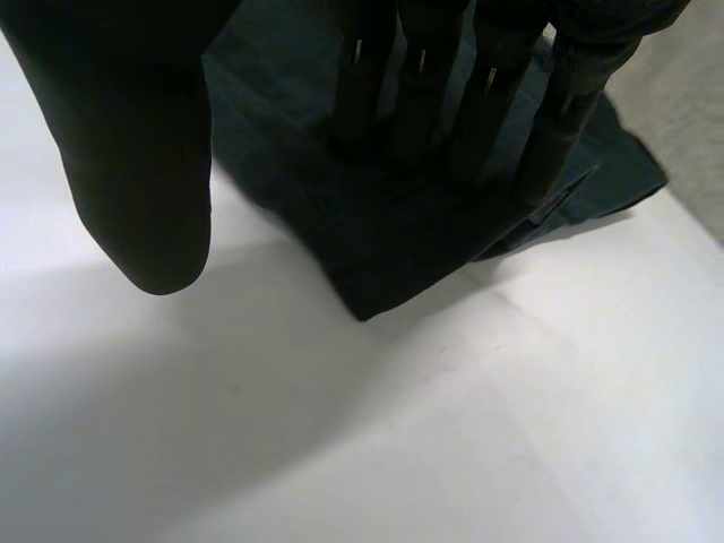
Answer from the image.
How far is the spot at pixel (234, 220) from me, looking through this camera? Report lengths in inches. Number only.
7

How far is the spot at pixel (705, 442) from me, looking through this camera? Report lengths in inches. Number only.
9

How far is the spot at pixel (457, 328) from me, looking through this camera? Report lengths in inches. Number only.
7

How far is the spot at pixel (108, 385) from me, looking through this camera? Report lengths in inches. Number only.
5

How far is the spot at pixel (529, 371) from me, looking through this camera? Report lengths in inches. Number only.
8

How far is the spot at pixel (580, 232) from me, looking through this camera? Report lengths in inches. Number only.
13

